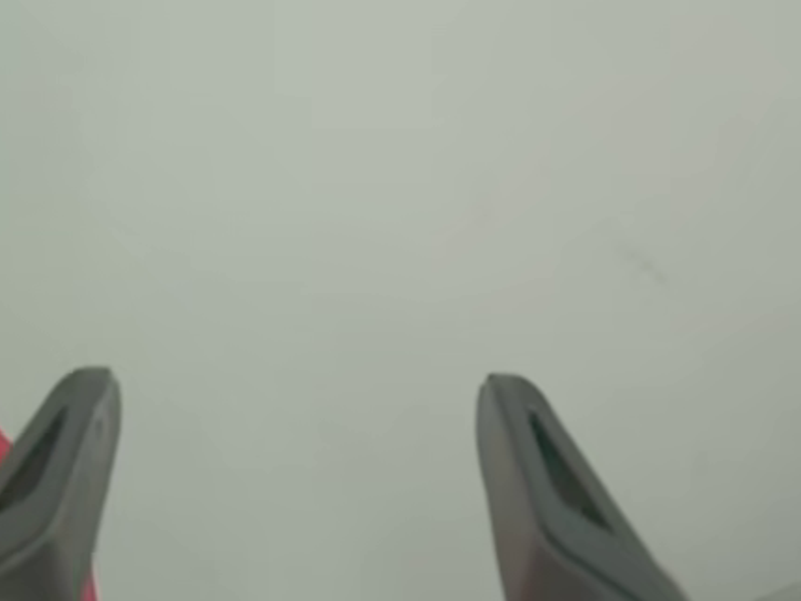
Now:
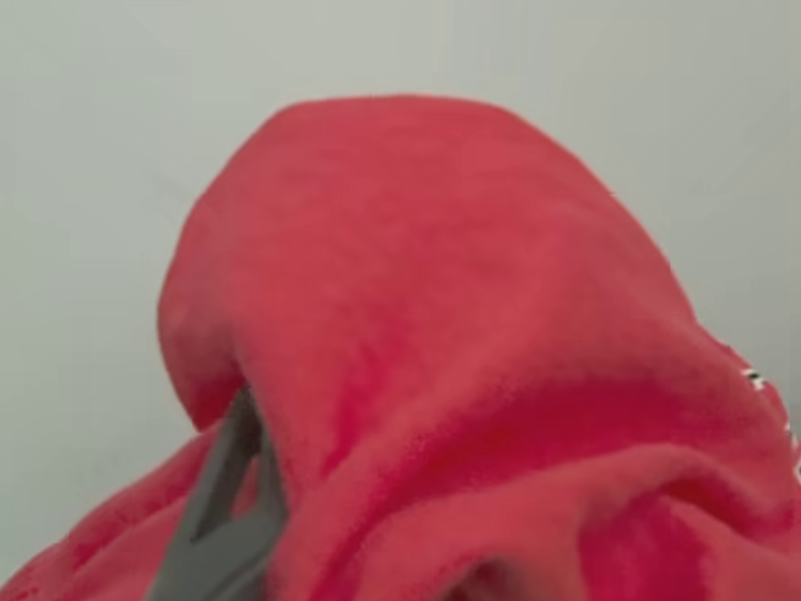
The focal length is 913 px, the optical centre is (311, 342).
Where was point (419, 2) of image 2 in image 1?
out of view
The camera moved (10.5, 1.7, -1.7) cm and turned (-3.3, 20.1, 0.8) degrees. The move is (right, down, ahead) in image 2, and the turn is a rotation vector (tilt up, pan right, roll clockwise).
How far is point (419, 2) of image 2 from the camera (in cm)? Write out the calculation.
Same point in image 1: out of view, so can't triangulate
Depth ≈ 64.3 cm
